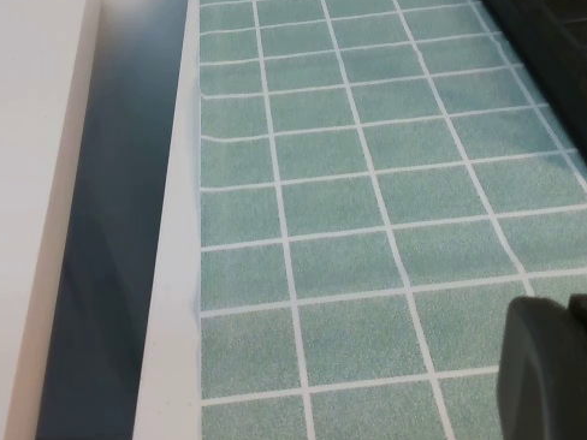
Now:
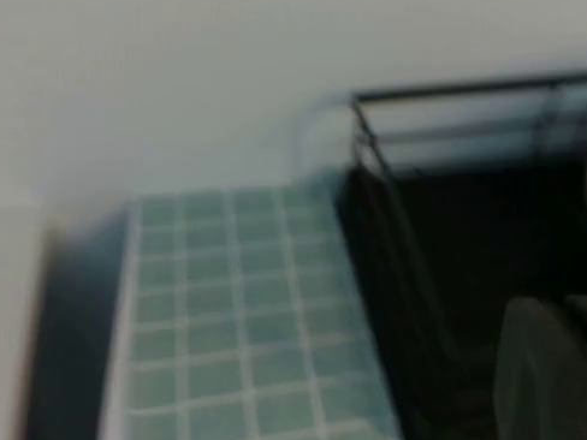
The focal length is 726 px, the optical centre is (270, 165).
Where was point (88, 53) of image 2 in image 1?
out of view
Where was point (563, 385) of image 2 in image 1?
on the gripper
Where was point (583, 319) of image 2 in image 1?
on the gripper
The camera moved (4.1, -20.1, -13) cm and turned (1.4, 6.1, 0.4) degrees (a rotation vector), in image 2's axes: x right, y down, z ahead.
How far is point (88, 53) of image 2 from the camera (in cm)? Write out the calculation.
Same point in image 1: out of view, so can't triangulate
Depth by eye ~ 60.5 cm
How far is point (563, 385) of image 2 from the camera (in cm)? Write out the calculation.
Same point in image 1: it moves with the camera, so can't triangulate
Depth by eye ~ 8.5 cm
